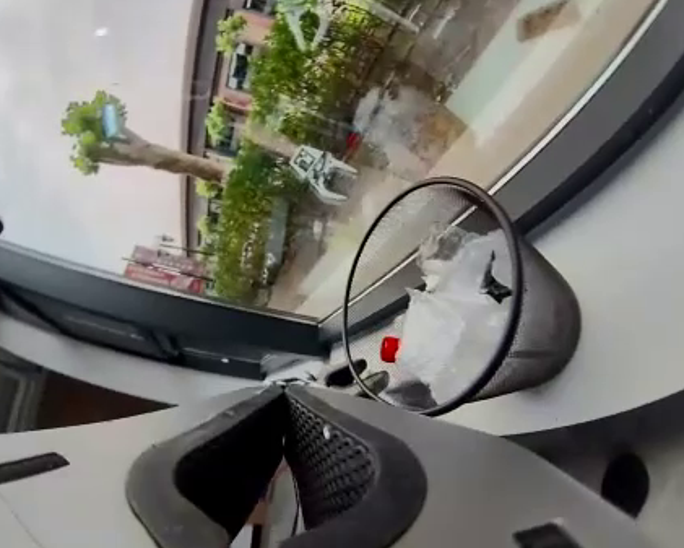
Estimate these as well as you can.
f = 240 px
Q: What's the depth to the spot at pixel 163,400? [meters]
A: 0.988 m or so.
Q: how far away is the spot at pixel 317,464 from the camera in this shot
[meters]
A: The depth is 0.080 m.
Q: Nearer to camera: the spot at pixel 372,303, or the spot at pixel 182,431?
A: The spot at pixel 182,431 is closest.
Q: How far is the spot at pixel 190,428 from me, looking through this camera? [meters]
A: Looks like 0.063 m.
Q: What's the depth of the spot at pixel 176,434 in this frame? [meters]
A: Estimated at 0.057 m.
